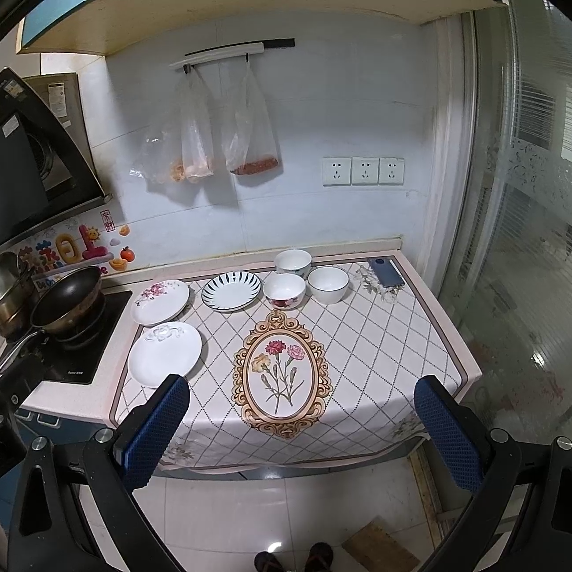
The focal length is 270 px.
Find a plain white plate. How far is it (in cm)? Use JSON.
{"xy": [165, 353], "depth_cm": 63.8}
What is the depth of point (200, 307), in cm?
77.4
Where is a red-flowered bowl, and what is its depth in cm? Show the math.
Location: (284, 291)
Endpoints: (262, 290), (305, 291)
Span in the image = √((305 - 262)² + (291 - 290)²) = 43 px
True span ≈ 12.3 cm
Distance from the camera = focal length · true span / span in the image = 270 · 12.3 / 43 = 77.2 cm
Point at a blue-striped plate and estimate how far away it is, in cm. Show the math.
Location: (232, 291)
Endpoints: (201, 298), (261, 285)
Span in the image = √((261 - 201)² + (298 - 285)²) = 61 px
True span ≈ 18.9 cm
Distance from the camera = focal length · true span / span in the image = 270 · 18.9 / 61 = 83.7 cm
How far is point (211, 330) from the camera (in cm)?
69.7
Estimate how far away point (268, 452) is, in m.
0.599
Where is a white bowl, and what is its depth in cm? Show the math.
Location: (328, 284)
Endpoints: (307, 285), (349, 285)
Span in the image = 349 - 307 = 42 px
True span ≈ 11.6 cm
Distance from the camera = focal length · true span / span in the image = 270 · 11.6 / 42 = 74.6 cm
